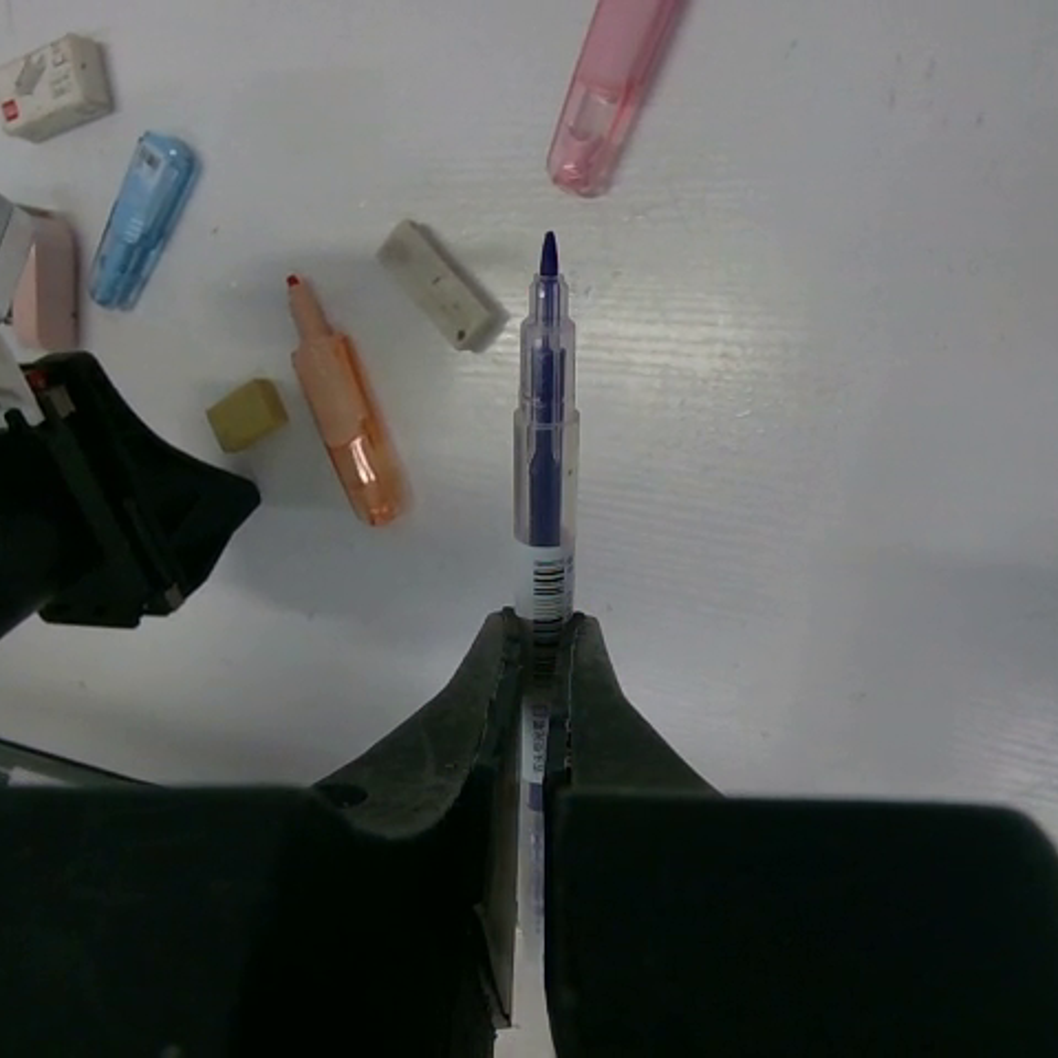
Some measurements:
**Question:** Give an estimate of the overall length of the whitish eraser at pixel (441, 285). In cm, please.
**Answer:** 6.0 cm

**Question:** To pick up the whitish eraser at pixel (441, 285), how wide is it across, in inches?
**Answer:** 1.0 in

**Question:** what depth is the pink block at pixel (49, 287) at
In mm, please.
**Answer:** 408 mm

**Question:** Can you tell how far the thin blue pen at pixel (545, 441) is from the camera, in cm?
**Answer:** 12.1 cm

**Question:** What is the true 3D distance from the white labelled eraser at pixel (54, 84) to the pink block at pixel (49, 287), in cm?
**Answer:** 9.0 cm

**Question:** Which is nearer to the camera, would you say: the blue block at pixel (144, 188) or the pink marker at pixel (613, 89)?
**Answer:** the pink marker

